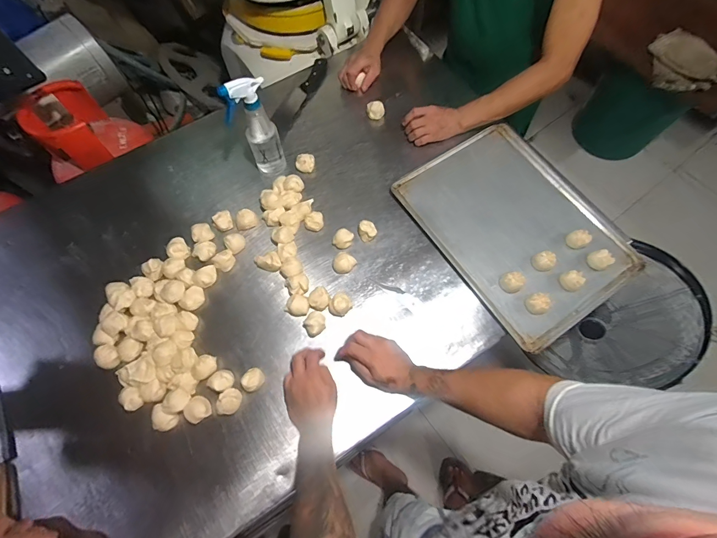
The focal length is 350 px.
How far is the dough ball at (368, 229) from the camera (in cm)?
78.1
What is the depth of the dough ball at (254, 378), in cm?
65.6
